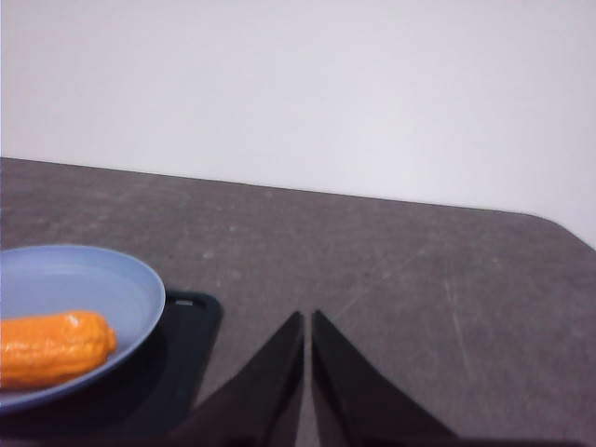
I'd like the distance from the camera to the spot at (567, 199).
30.3 in
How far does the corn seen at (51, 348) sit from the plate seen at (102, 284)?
5.1 in
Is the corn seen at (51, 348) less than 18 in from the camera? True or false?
true
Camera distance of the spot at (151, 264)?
18.1 in
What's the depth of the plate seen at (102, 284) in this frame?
15.3 in
